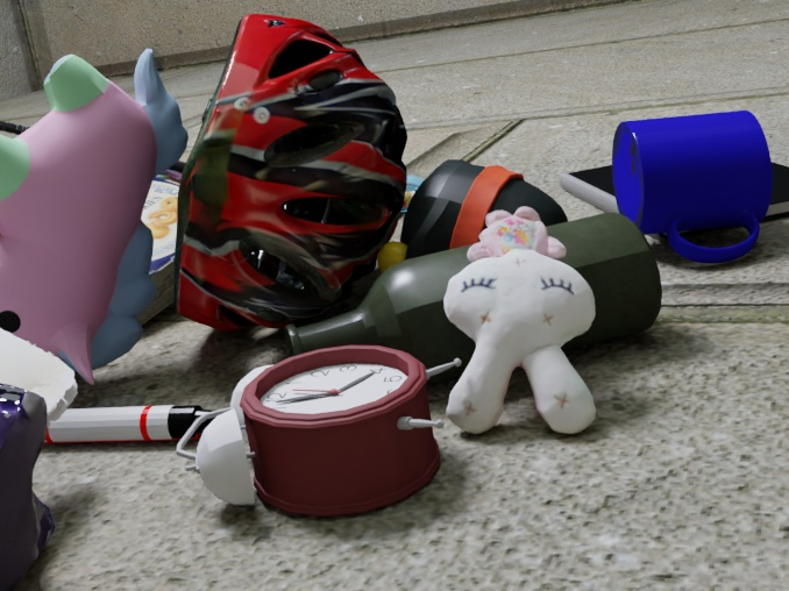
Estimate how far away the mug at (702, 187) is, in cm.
72.9
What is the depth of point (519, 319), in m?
0.53
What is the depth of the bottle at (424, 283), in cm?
60.5
